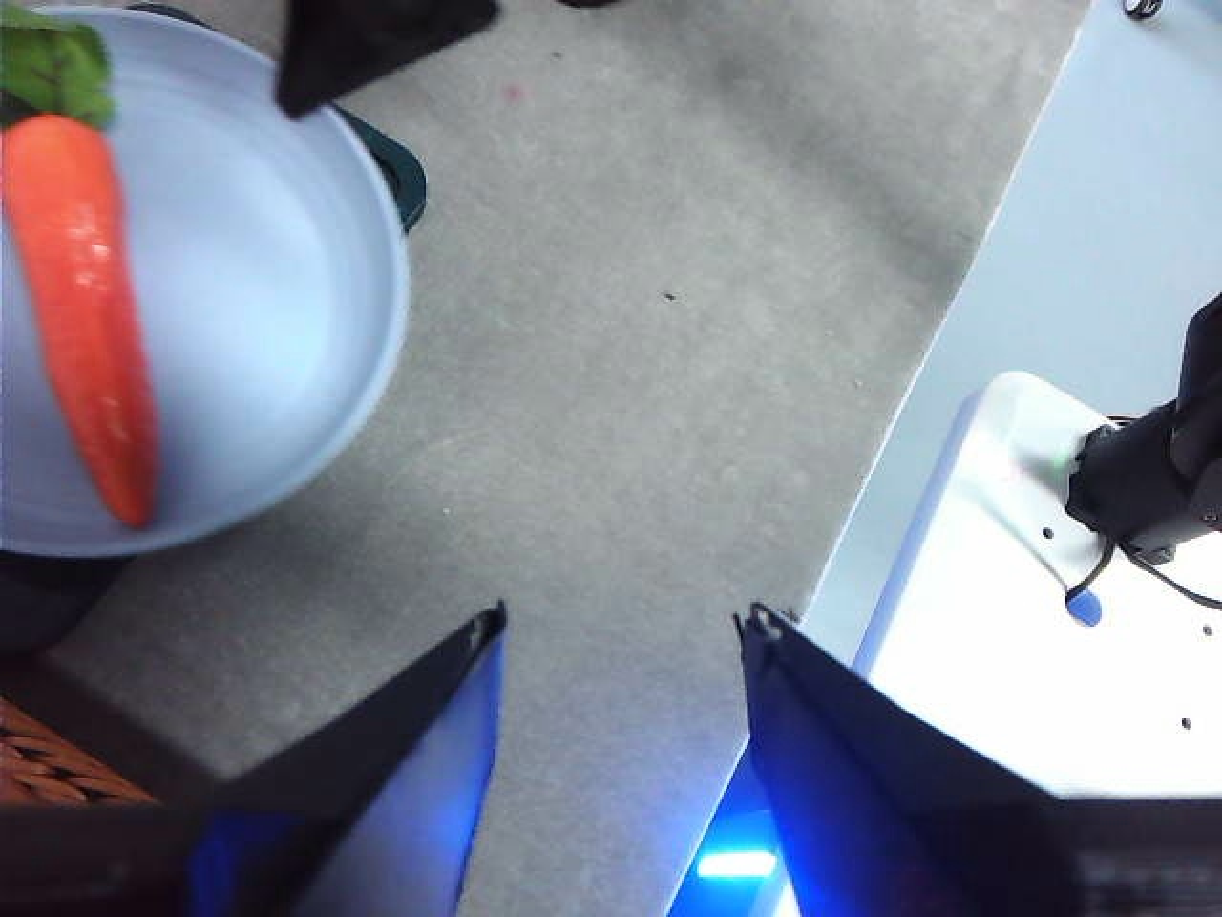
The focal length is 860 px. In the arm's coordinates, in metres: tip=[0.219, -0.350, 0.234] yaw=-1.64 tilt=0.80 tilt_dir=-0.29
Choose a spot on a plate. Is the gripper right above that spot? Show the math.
Plate: at (264, 237)
Spot straight below the gripper: (507, 759)
Error right in the picture: about -0.111 m
Error up in the picture: about 0.204 m
Picture right, in the arm's axes = (cos(yaw), sin(yaw)) = (cos(-1.64), sin(-1.64)) = (-0.069, -0.998)
Picture up, in the arm's axes = (-sin(yaw), cos(yaw)) = (0.998, -0.069)
Move = error right * picture right + error up * picture up = -0.111 * (-0.069, -0.998) + 0.204 * (0.998, -0.069) = (0.211, 0.097) m
New position = tip + move = (0.219, -0.350) + (0.211, 0.097) = (0.430, -0.253) m
Length of the move = sqrt(0.211^2 + 0.097^2) = 0.232 m
Lined up (within 0.02 m)? 0.232 >= 0.02, so no
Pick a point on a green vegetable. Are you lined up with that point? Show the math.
Green vegetable: at (52, 58)
Spot straight below the gripper: (507, 759)
Error right in the picture: about -0.182 m
Error up in the picture: about 0.234 m
Picture right, in the arm's axes = (cos(yaw), sin(yaw)) = (cos(-1.64), sin(-1.64)) = (-0.069, -0.998)
Picture up, in the arm's axes = (-sin(yaw), cos(yaw)) = (0.998, -0.069)
Move = error right * picture right + error up * picture up = -0.182 * (-0.069, -0.998) + 0.234 * (0.998, -0.069) = (0.246, 0.165) m
New position = tip + move = (0.219, -0.350) + (0.246, 0.165) = (0.465, -0.185) m
Length of the move = sqrt(0.246^2 + 0.165^2) = 0.296 m
Lined up (within 0.02 m)? 0.296 >= 0.02, so no
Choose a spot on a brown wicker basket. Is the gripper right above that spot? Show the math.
Brown wicker basket: at (44, 772)
Spot straight below the gripper: (507, 759)
Error right in the picture: about -0.132 m
Error up in the picture: about -0.010 m
Picture right, in the arm's axes = (cos(yaw), sin(yaw)) = (cos(-1.64), sin(-1.64)) = (-0.069, -0.998)
Picture up, in the arm's axes = (-sin(yaw), cos(yaw)) = (0.998, -0.069)
Move = error right * picture right + error up * picture up = -0.132 * (-0.069, -0.998) + (-0.010) * (0.998, -0.069) = (-0.001, 0.132) m
New position = tip + move = (0.219, -0.350) + (-0.001, 0.132) = (0.218, -0.218) m
Length of the move = sqrt((-0.001)^2 + 0.132^2) = 0.132 m
Lined up (within 0.02 m)? 0.132 >= 0.02, so no
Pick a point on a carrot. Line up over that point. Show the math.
Carrot: at (62, 190)
Spot straight below the gripper: (507, 759)
Error right in the picture: about -0.173 m
Error up in the picture: about 0.188 m
Picture right, in the arm's axes = (cos(yaw), sin(yaw)) = (cos(-1.64), sin(-1.64)) = (-0.069, -0.998)
Picture up, in the arm's axes = (-sin(yaw), cos(yaw)) = (0.998, -0.069)
Move = error right * picture right + error up * picture up = -0.173 * (-0.069, -0.998) + 0.188 * (0.998, -0.069) = (0.200, 0.160) m
New position = tip + move = (0.219, -0.350) + (0.200, 0.160) = (0.419, -0.190) m
Length of the move = sqrt(0.200^2 + 0.160^2) = 0.256 m
Already lined up (within 0.02 m)? 0.256 >= 0.02, so no
